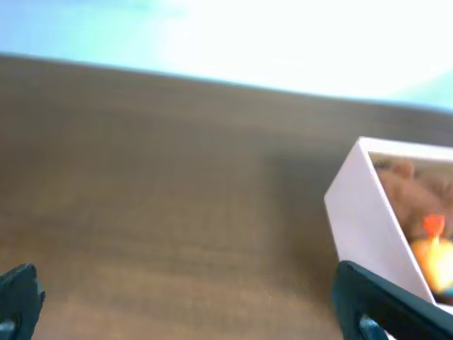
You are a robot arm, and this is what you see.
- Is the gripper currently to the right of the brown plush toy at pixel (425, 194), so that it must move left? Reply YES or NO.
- NO
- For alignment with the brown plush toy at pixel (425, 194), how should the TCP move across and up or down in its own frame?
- Right: 23.8 cm and down: 8.4 cm
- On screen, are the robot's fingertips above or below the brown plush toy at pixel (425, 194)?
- Below
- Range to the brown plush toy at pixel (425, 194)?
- About 30.8 cm
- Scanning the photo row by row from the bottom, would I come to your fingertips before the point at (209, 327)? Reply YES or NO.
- NO
